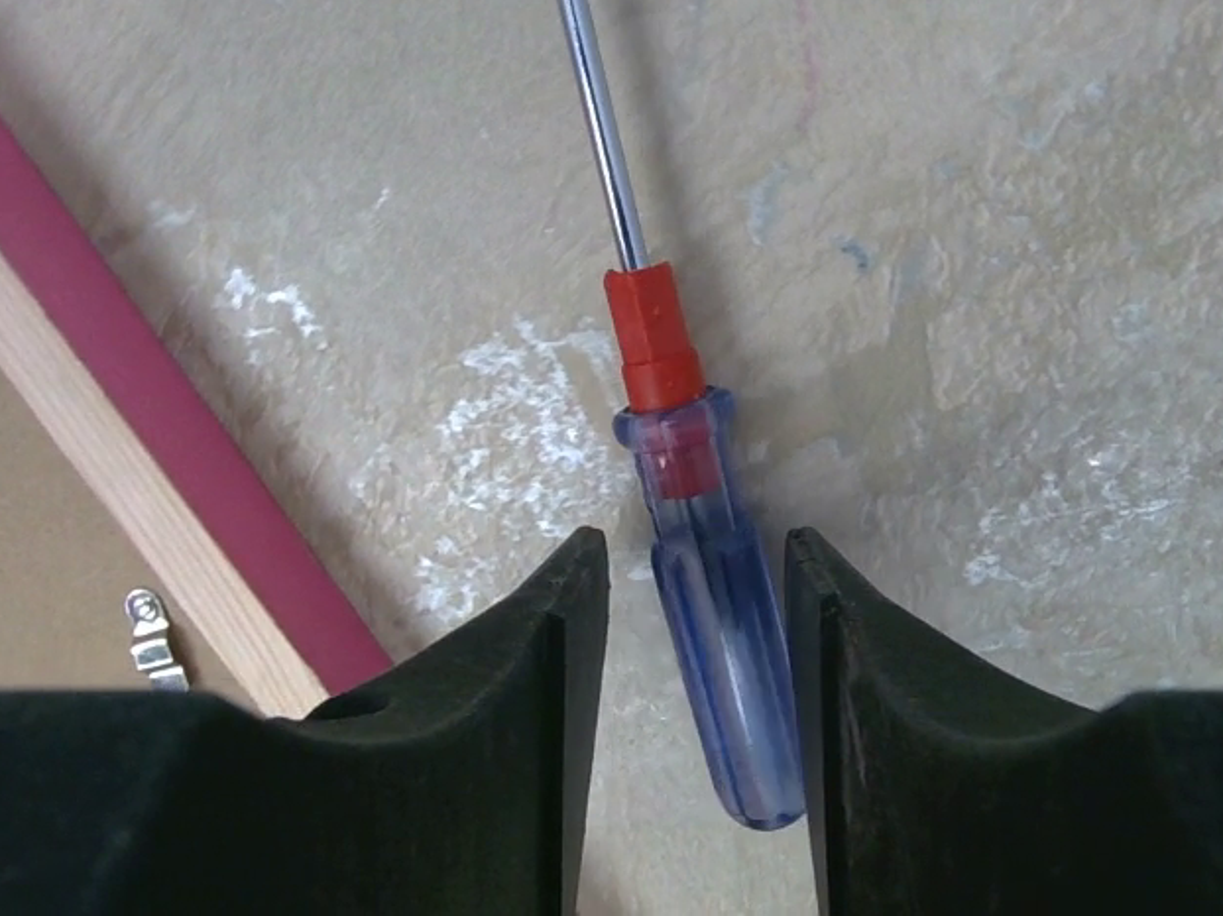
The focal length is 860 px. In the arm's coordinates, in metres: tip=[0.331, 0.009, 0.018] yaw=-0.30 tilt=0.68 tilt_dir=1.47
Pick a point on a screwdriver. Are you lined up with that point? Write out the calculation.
Screwdriver: pixel (673, 445)
Going straight down, the gripper lands at: (696, 545)
Error right in the picture ≈ -0.002 m
Error up in the picture ≈ 0.020 m
Picture right, in the arm's axes = (cos(yaw), sin(yaw)) = (cos(-0.30), sin(-0.30)) = (0.955, -0.296)
Picture up, in the arm's axes = (-sin(yaw), cos(yaw)) = (0.296, 0.955)
Move = error right × picture right + error up × picture up = -0.002 × (0.955, -0.296) + 0.020 × (0.296, 0.955) = (0.004, 0.020) m
New position = tip + move = (0.331, 0.009) + (0.004, 0.020) = (0.335, 0.029) m
Length of the move = √(0.004² + 0.020²) = 0.02040 m
Lined up (within 0.02 m)? 0.02040 ≥ 0.02, so no
